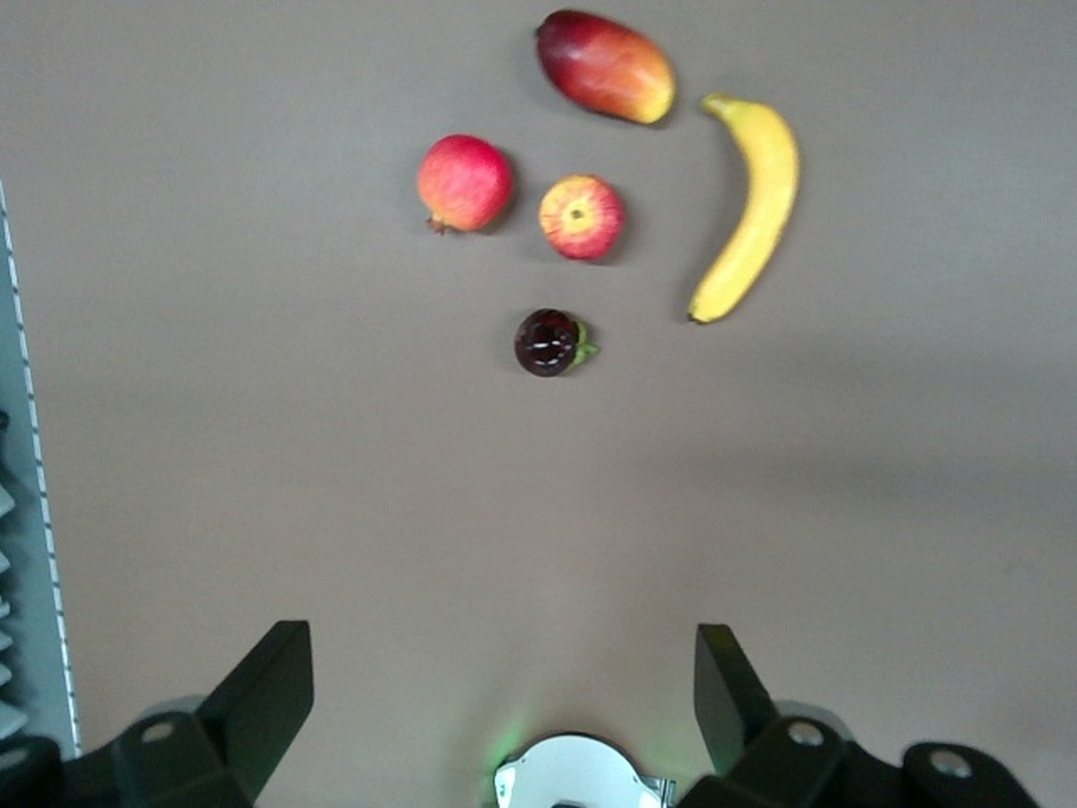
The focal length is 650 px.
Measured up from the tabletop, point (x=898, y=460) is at 0.0 inches.
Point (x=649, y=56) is 1.8 inches above the tabletop.
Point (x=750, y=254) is 1.4 inches above the tabletop.
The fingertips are 18.8 inches off the tabletop.
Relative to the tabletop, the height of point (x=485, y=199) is 2.3 inches.
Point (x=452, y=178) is 2.7 inches above the tabletop.
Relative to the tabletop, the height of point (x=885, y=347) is 0.0 inches.
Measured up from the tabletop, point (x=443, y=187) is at 2.6 inches.
